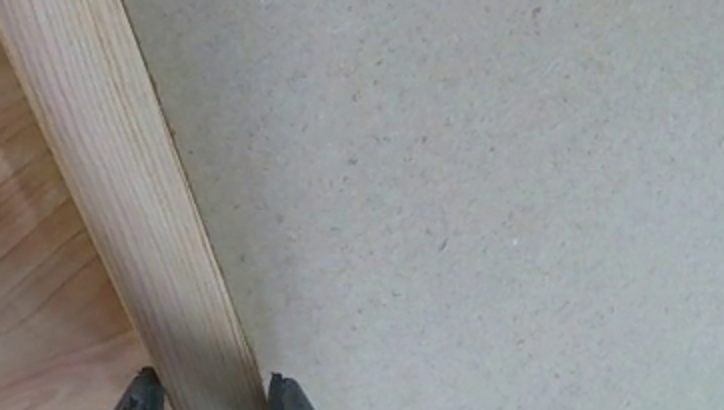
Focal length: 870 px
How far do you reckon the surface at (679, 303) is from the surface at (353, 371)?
7.3 cm.

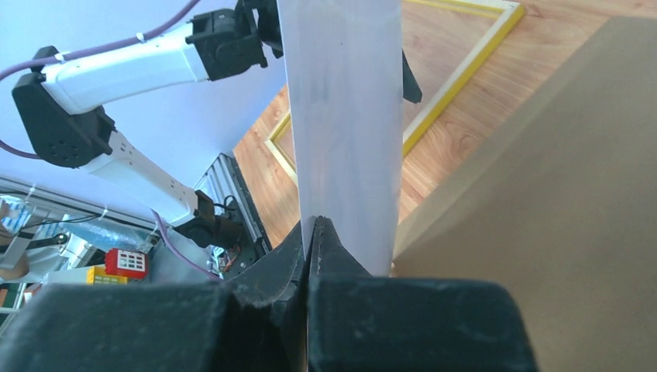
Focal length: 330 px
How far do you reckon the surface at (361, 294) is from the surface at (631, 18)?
53.1 cm.

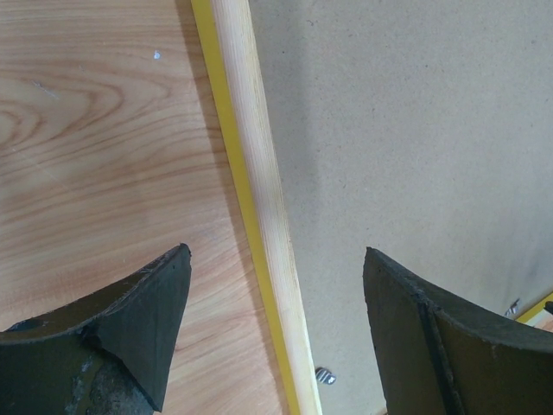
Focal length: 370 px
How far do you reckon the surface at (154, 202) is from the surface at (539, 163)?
29.0 cm.

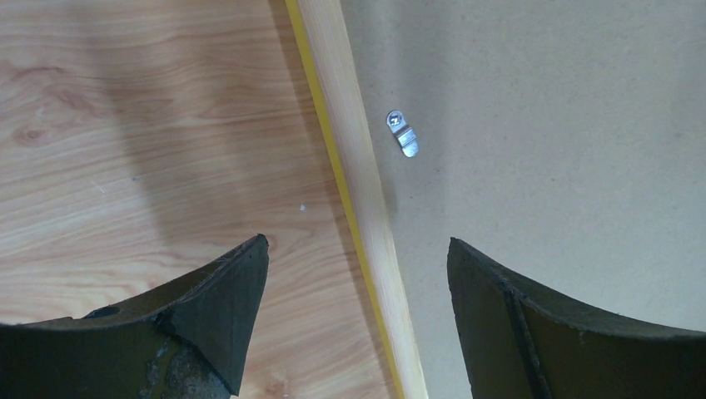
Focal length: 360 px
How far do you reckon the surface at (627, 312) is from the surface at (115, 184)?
35.4 cm.

